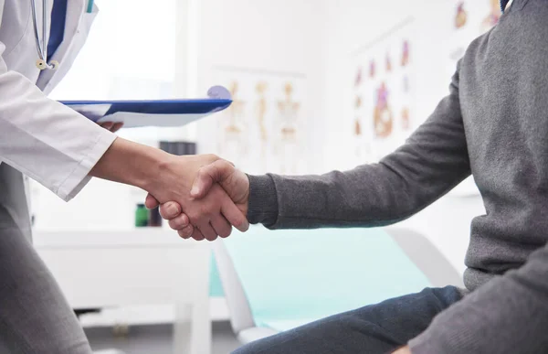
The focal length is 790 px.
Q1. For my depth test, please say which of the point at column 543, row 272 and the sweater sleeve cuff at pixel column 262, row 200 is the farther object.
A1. The farther one is the sweater sleeve cuff at pixel column 262, row 200.

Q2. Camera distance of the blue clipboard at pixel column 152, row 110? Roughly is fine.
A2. Depth: 1229mm.

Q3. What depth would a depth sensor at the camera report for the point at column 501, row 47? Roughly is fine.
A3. Somewhere near 1154mm.

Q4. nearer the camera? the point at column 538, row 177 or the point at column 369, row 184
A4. The point at column 538, row 177 sits closer.

